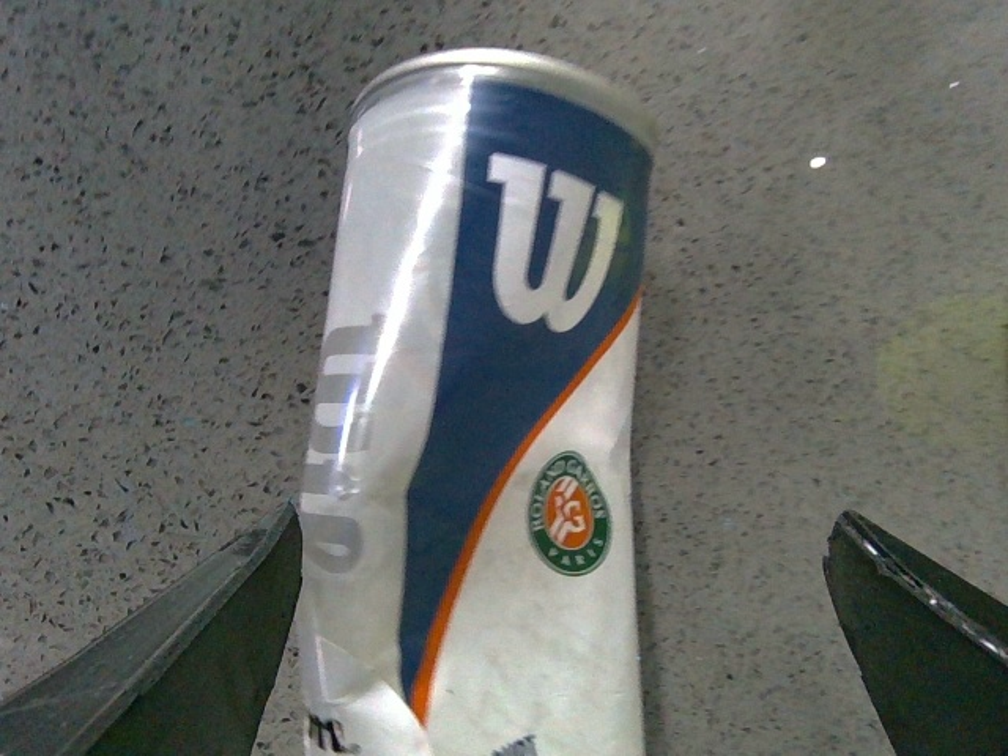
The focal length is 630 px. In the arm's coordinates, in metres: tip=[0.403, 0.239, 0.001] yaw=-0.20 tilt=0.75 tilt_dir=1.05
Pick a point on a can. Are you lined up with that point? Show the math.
Can: at (466, 610)
Spot straight below the gripper: (515, 521)
Gap right in the image ≈ -0.009 m
Gap up in the image ≈ -0.017 m
Image right, in the arm's axes = (cos(yaw), sin(yaw)) = (cos(-0.20), sin(-0.20)) = (0.980, -0.199)
Image up, in the arm's axes = (-sin(yaw), cos(yaw)) = (0.199, 0.980)
Move = gap right × image right + gap up × image up = -0.009 × (0.980, -0.199) + (-0.017) × (0.199, 0.980) = (-0.012, -0.015) m
Target = tip + move = (0.403, 0.239) + (-0.012, -0.015) = (0.391, 0.224) m
Distance to move = √((-0.012)² + (-0.015)²) = 0.019 m
Lined up (within 0.02 m)? 0.019 < 0.02, so yes
